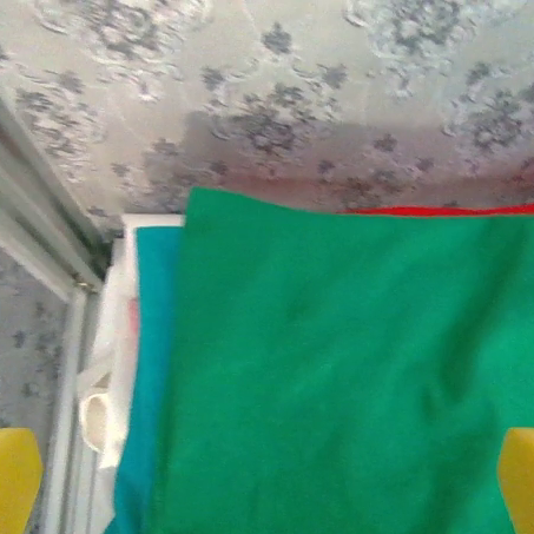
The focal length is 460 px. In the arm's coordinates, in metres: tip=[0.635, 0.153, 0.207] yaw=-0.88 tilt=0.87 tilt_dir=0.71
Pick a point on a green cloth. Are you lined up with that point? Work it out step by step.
Green cloth: pixel (358, 356)
Where the gripper would land, going straight down: (272, 472)
Offset right in the picture ≈ 0.037 m
Offset up in the picture ≈ 0.046 m
Picture right, in the arm's axes = (cos(yaw), sin(yaw)) = (cos(-0.88), sin(-0.88)) = (0.637, -0.771)
Picture up, in the arm's axes = (-sin(yaw), cos(yaw)) = (0.771, 0.637)
Move = offset right × picture right + offset up × picture up = 0.037 × (0.637, -0.771) + 0.046 × (0.771, 0.637) = (0.059, 0.001) m
Target = tip + move = (0.635, 0.153) + (0.059, 0.001) = (0.694, 0.154) m
Length of the move = √(0.059² + 0.001²) = 0.059 m
Lined up (within 0.02 m)? 0.059 ≥ 0.02, so no
